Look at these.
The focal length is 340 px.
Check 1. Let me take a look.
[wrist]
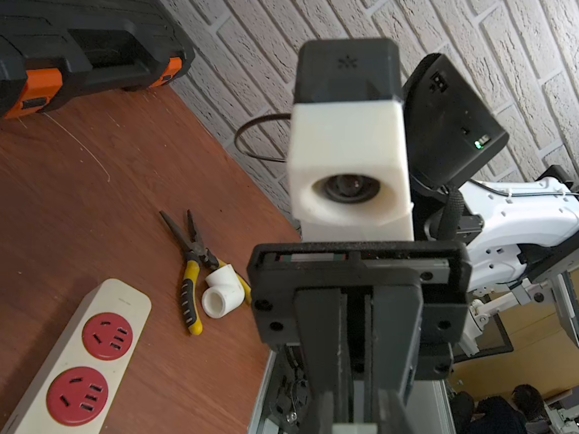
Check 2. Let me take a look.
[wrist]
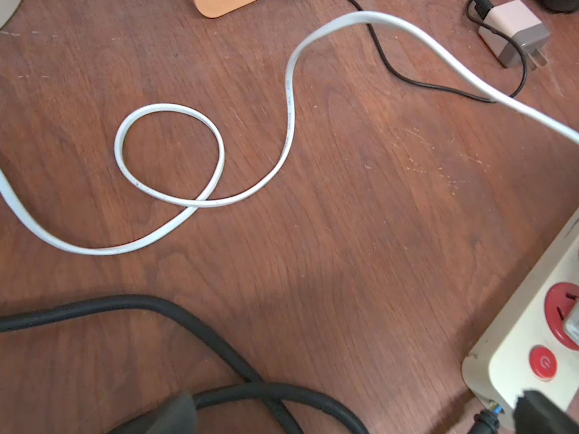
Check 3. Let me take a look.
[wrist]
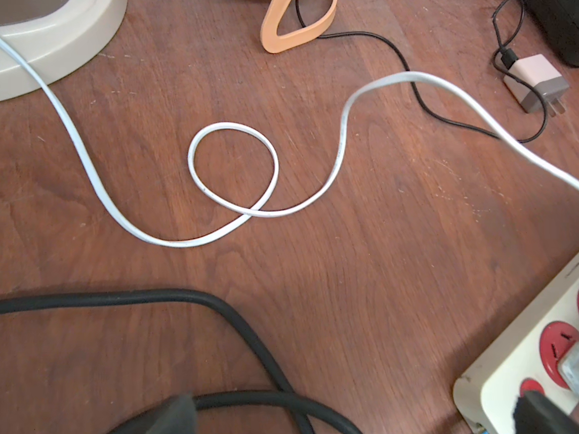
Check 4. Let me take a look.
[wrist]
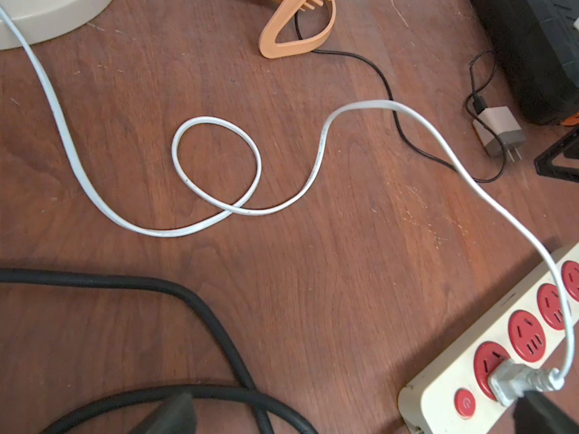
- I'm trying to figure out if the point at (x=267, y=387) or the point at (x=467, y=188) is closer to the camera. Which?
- The point at (x=267, y=387) is in front.
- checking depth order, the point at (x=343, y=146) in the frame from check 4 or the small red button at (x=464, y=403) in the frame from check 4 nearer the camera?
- The small red button at (x=464, y=403) in the frame from check 4 is closer.
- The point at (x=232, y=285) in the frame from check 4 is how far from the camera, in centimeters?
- Close to 22.6 centimeters.
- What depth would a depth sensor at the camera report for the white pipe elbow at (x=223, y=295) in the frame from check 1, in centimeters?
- Its depth is about 40.3 centimeters.
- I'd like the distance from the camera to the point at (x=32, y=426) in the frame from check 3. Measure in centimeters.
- 18.9 centimeters from the camera.
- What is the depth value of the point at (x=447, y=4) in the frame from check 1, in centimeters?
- Its depth is about 52.5 centimeters.
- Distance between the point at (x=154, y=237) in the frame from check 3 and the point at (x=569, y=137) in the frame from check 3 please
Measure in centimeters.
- Roughly 35.4 centimeters in a straight line.
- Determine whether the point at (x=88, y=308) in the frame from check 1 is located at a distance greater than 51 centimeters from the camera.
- Nope
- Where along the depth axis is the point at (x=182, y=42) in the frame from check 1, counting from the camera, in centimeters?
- The point at (x=182, y=42) in the frame from check 1 sits about 55.6 centimeters away.
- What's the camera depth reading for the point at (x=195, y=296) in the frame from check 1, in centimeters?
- Maybe 41.2 centimeters.
